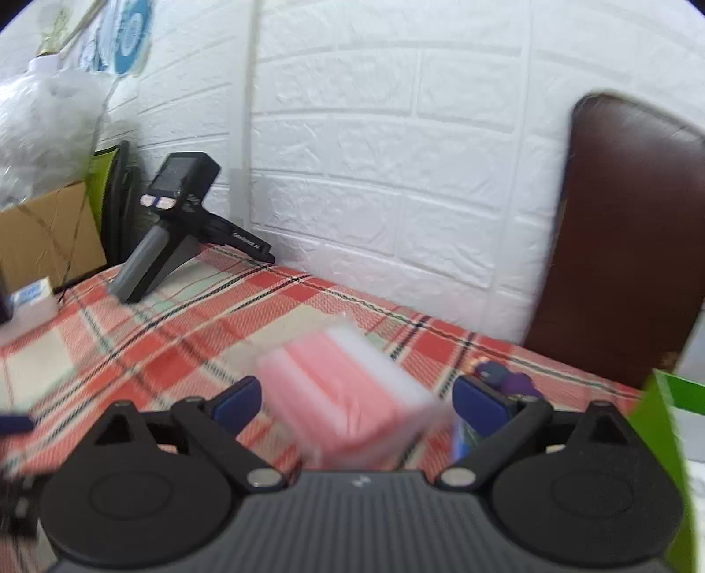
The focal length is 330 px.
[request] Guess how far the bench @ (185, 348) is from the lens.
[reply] It's about 229 mm away.
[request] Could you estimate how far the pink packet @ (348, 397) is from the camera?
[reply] I'd say 172 mm.
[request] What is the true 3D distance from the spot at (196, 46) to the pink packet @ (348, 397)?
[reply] Roughly 540 mm.
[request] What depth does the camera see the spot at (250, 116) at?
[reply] Roughly 346 mm.
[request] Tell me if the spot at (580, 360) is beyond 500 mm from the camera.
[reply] No.
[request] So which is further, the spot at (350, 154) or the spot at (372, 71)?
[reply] The spot at (350, 154).
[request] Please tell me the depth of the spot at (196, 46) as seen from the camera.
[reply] I'd estimate 339 mm.
